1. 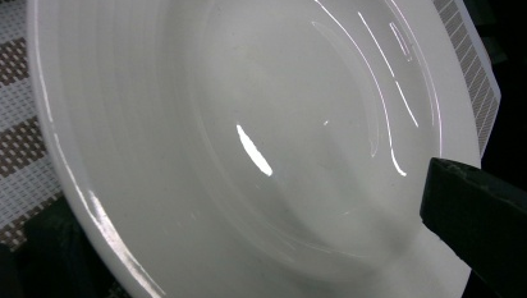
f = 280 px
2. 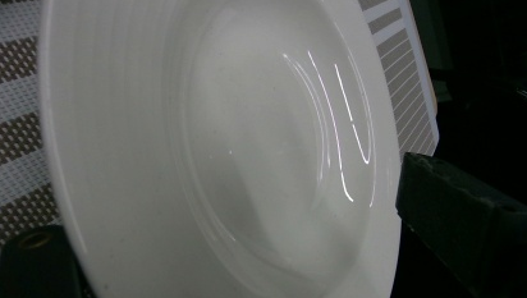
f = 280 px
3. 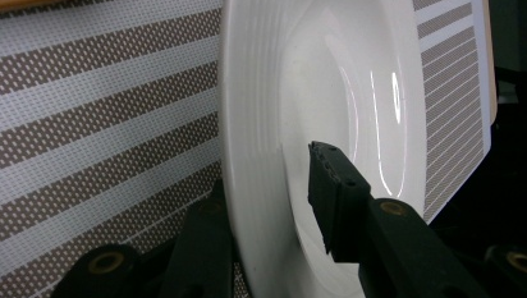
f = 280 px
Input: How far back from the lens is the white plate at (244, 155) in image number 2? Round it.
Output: It's 14 cm away.
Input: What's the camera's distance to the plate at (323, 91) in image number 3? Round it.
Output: Maybe 17 cm.
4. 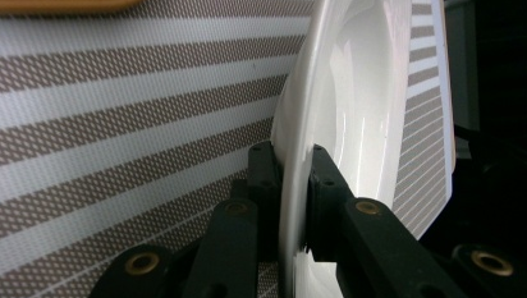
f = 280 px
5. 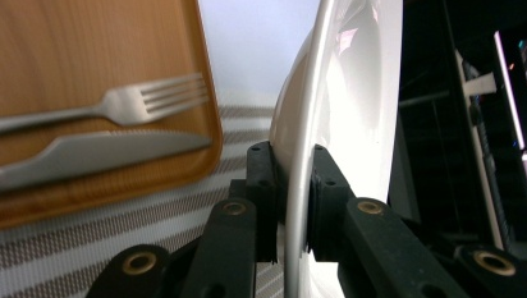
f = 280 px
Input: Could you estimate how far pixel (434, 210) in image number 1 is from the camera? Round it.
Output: 9 cm or so.
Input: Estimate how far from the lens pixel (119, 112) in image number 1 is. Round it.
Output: Close to 7 cm.
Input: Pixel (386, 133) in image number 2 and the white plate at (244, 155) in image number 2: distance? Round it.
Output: The distance is about 10 cm.
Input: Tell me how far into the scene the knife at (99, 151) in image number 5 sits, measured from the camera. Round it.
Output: The camera is 15 cm from the knife at (99, 151) in image number 5.
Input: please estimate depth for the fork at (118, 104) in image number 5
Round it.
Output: 17 cm.
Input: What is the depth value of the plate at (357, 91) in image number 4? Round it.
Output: Roughly 18 cm.
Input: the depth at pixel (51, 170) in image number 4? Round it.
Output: Estimated at 10 cm.
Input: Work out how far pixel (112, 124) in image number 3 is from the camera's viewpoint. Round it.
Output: The depth is 11 cm.
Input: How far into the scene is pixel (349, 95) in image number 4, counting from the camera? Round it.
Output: It's 18 cm away.
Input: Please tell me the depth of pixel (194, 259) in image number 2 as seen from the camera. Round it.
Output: The camera is 10 cm from pixel (194, 259) in image number 2.
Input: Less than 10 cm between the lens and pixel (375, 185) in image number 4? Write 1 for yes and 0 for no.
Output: 0
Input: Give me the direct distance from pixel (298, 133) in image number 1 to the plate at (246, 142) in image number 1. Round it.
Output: 3 cm
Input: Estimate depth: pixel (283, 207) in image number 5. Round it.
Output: 8 cm or so.
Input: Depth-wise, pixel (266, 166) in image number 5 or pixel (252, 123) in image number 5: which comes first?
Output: Pixel (266, 166) in image number 5, it seems.
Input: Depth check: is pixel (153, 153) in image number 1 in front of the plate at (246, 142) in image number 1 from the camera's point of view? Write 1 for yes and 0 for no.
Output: 1
